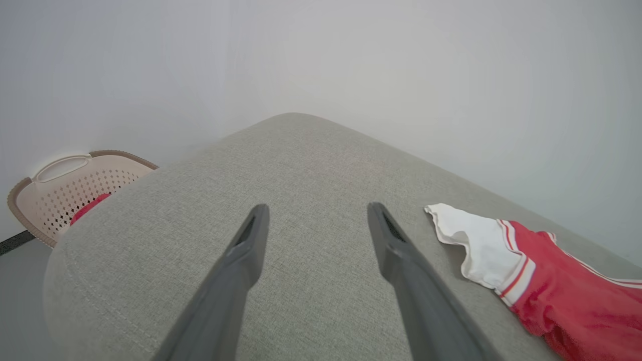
**Question:** What distance separates the surface at (260, 16) from the camera, in m?
**Answer:** 0.626 m

**Question:** Could you estimate how far the surface at (270, 315) is from the camera, in m?
**Answer:** 0.203 m

**Question:** At what distance from the camera does the surface at (559, 29) appear, in m?
**Answer:** 0.447 m

**Question:** For this image, is the surface at (279, 205) less than 0.48 m away from the camera? Write 1 for yes and 0 for no.
**Answer:** 1

**Question:** Judging from the image, how far is the surface at (260, 16) from the surface at (340, 68), in m?
**Answer:** 0.248 m

**Question:** Taking depth into account, what's the distance between the surface at (270, 315) and the surface at (541, 341), in m?
**Answer:** 0.255 m

